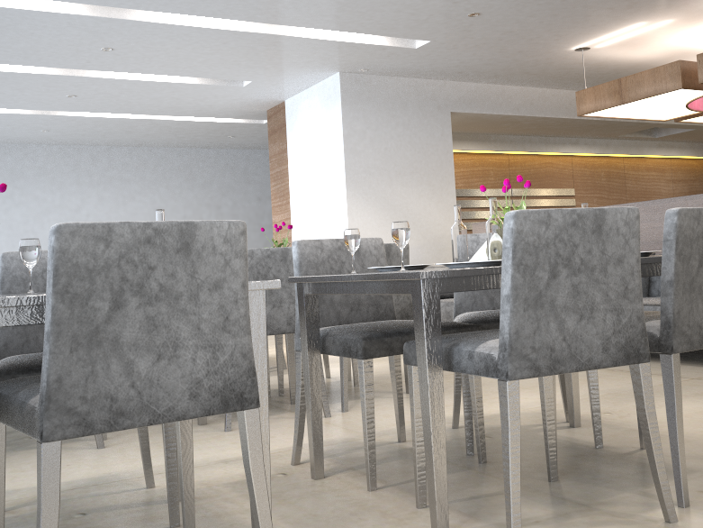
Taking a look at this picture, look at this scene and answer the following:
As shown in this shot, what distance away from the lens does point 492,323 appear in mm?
2713

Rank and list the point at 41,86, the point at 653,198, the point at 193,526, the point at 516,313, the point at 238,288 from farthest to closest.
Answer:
the point at 653,198 → the point at 41,86 → the point at 193,526 → the point at 516,313 → the point at 238,288

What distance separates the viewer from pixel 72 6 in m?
5.41

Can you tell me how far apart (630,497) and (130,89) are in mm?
6654

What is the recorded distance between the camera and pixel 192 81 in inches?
298

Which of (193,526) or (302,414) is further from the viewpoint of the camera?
(302,414)

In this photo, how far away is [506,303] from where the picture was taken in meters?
1.79

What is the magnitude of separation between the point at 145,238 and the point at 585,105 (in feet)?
20.2

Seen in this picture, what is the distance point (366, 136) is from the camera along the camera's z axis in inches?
296

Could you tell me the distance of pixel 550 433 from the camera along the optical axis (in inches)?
92.0

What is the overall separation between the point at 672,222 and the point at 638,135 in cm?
911

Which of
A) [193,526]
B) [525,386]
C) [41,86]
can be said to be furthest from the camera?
[41,86]

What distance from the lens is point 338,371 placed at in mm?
5126

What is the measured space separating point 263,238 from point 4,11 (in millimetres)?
6778

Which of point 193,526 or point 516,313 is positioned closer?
point 516,313

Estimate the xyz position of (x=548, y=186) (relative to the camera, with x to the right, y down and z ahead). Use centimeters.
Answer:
(256, -100, 1026)

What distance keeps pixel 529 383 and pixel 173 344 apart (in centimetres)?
297

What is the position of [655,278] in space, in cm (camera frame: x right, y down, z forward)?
(205, 10, 535)

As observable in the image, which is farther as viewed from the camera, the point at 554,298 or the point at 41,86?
the point at 41,86

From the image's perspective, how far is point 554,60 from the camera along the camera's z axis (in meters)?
7.41

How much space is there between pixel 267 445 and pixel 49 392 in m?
0.54

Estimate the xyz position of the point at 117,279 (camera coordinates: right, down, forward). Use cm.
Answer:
(-43, 3, 146)

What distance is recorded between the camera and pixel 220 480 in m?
2.60
